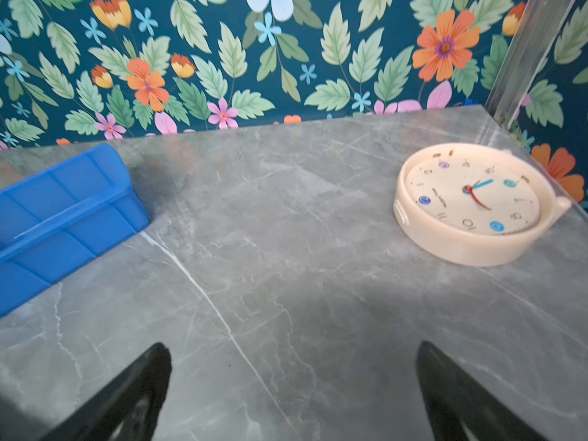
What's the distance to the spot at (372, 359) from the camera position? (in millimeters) about 189 millimeters
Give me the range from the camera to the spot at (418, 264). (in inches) about 9.3 inches
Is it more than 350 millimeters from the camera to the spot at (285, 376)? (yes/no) no
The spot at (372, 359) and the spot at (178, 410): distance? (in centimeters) about 14.6 centimeters
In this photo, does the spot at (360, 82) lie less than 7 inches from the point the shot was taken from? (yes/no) no
